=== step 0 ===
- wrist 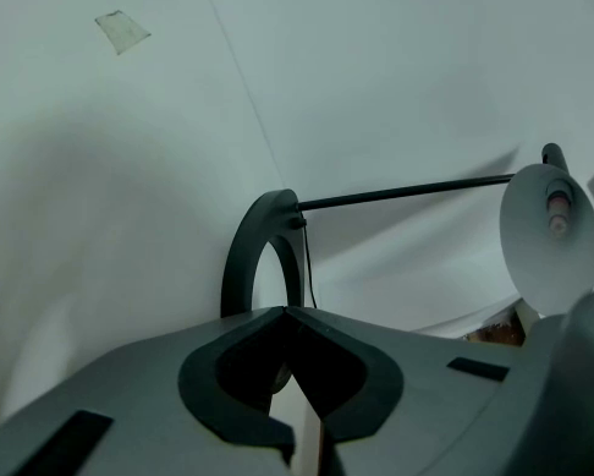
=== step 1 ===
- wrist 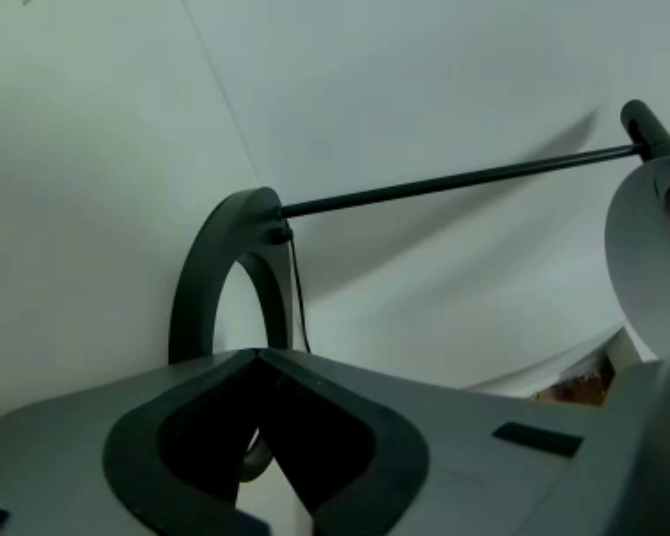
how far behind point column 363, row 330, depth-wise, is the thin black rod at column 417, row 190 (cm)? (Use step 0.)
10.1 cm
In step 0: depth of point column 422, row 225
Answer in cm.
31.6 cm
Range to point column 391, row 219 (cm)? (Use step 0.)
30.4 cm
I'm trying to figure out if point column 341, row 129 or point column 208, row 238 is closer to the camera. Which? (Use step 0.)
point column 208, row 238
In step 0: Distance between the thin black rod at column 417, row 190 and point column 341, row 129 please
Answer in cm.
11.2 cm
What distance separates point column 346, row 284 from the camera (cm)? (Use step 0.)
46.1 cm
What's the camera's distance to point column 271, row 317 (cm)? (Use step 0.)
9.5 cm
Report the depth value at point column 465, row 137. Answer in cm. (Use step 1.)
25.0 cm
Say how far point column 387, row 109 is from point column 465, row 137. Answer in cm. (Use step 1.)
9.2 cm
